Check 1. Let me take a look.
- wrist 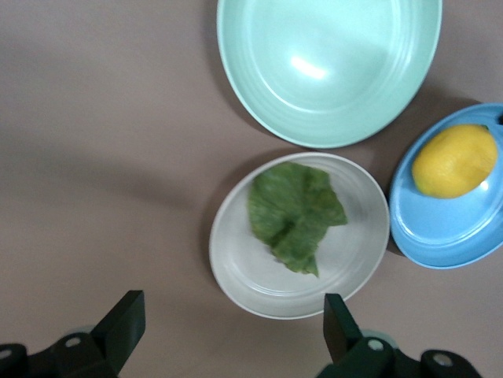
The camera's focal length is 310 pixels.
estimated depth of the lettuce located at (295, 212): 11.9 in
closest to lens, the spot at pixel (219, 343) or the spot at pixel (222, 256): the spot at pixel (222, 256)
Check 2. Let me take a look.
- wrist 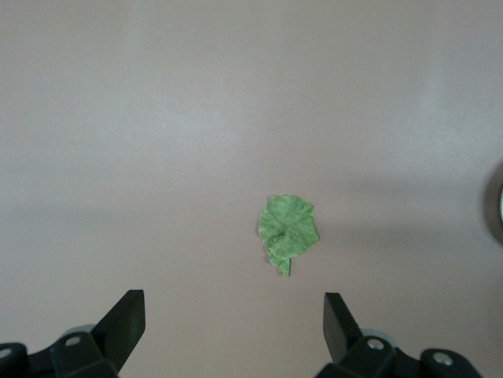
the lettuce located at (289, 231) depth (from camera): 21.7 in
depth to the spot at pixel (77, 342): 4.2 in
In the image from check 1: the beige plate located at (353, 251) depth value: 14.2 in
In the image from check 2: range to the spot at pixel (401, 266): 21.5 in
